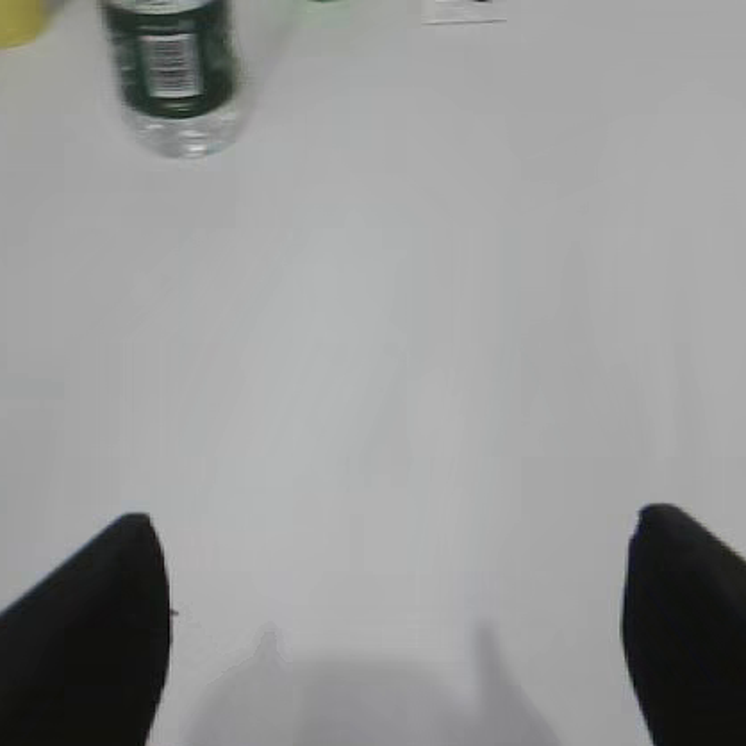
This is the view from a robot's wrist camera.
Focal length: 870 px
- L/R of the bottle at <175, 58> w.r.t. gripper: left
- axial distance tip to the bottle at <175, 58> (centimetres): 31
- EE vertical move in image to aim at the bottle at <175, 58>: up
